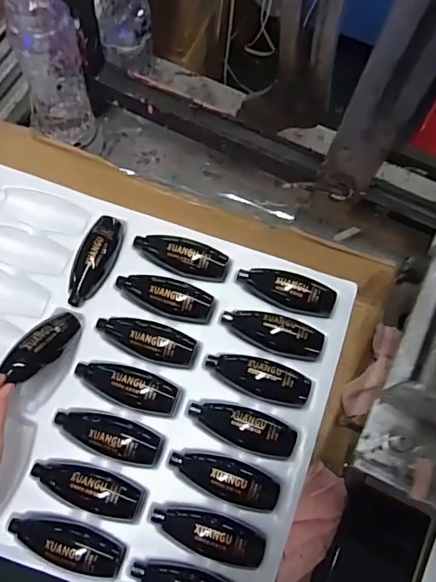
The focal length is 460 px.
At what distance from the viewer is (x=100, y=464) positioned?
40.8cm

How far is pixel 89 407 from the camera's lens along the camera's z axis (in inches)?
17.00

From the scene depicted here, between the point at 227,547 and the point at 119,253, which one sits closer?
the point at 227,547

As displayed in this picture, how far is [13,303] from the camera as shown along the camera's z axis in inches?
18.58

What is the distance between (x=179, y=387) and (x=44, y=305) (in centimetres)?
16.5

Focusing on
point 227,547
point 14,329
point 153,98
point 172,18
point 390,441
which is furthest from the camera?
point 172,18

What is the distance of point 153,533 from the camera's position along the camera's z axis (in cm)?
39.0

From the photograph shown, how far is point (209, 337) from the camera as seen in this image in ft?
1.530

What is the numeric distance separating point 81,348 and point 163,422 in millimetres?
112

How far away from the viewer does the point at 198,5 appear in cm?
128.4

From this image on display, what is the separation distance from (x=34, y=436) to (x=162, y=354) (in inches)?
5.70

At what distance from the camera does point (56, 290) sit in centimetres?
48.2

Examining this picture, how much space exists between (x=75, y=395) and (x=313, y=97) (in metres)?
0.403

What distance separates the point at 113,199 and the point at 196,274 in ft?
0.473

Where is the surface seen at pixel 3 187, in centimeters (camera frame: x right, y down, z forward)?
(-24.0, -11.4, 52.6)

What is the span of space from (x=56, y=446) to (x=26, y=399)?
0.191ft

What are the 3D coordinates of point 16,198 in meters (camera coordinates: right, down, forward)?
(-0.225, -0.101, 0.525)

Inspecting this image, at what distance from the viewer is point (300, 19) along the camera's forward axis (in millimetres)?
477

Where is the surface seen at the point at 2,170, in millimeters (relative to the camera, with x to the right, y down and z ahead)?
(-246, -135, 538)

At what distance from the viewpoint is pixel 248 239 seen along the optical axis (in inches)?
21.70

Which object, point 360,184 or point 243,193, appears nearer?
point 360,184

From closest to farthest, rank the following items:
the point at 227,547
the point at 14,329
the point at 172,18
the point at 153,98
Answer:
the point at 227,547
the point at 14,329
the point at 153,98
the point at 172,18

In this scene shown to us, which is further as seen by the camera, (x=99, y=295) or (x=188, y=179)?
(x=188, y=179)
